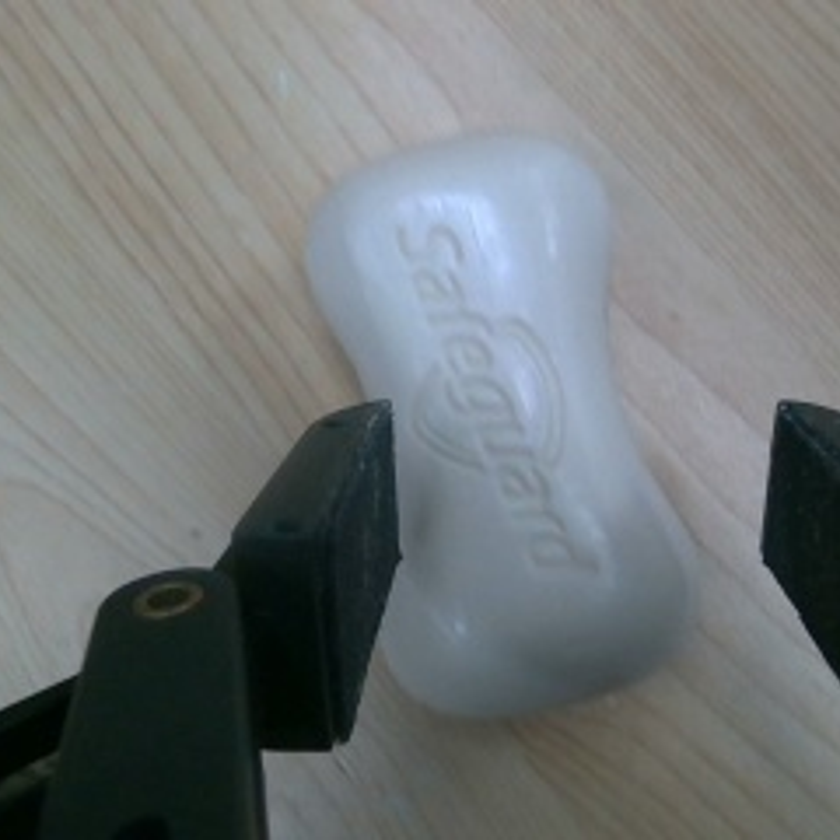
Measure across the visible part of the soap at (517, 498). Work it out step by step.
True span ≈ 8.9 cm
Edges: (445, 143), (559, 705)
Span in the image = sqrt((559 - 445)^2 + (705 - 143)^2) = 573 px
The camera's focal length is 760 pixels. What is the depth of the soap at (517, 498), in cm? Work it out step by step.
Distance from the camera = focal length * true span / span in the image = 760 * 8.9 / 573 = 11.8 cm
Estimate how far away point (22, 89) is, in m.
0.15
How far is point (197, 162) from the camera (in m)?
0.15
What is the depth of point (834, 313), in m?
0.14
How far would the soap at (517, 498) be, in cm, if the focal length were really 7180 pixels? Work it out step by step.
Distance from the camera = focal length * true span / span in the image = 7180 * 8.9 / 573 = 111.5 cm
